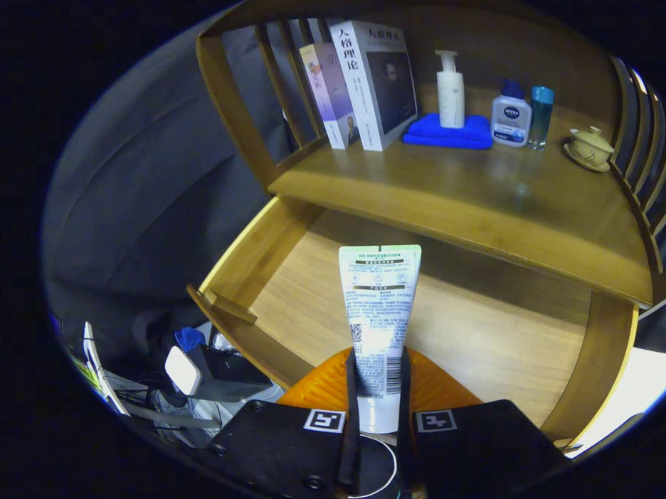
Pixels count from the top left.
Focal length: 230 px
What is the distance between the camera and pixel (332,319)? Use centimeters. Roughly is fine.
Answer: 30 centimeters
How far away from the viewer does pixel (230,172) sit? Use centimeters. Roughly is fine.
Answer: 74 centimeters
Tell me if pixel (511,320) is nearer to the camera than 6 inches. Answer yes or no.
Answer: no
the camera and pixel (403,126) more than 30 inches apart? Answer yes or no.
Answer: no
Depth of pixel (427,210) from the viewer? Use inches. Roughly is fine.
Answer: 8 inches
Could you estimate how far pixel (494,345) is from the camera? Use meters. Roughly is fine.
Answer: 0.20 meters
